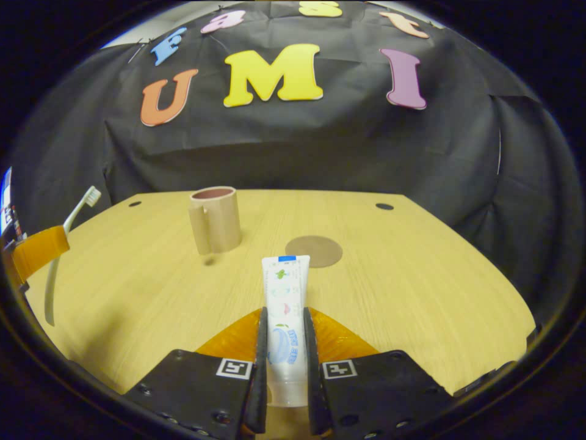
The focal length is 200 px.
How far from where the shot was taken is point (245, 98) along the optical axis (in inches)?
21.67

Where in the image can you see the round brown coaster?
[314,251]

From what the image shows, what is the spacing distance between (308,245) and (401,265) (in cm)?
16.3

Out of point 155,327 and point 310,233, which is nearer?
point 155,327

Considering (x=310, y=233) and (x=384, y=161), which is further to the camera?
(x=384, y=161)

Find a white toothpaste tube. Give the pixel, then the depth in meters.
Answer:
(284, 306), 0.125 meters

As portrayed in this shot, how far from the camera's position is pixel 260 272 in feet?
0.860

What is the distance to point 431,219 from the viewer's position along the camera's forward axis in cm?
43.8

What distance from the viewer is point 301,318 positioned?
11.9 centimetres

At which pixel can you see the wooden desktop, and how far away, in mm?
(423, 287), 216 mm

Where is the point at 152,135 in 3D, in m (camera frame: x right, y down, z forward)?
(-0.622, -0.434, 0.625)

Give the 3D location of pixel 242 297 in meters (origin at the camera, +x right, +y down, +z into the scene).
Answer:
(-0.061, 0.107, 0.216)

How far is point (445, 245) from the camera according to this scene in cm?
31.6

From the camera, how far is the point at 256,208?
506 millimetres

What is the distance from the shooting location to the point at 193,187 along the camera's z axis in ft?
2.358

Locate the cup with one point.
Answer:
(216, 219)

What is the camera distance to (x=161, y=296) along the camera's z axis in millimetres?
198

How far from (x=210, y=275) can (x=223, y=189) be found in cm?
16.9

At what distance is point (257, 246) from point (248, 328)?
0.228m

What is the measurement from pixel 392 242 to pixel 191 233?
0.408 meters

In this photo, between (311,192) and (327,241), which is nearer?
(327,241)
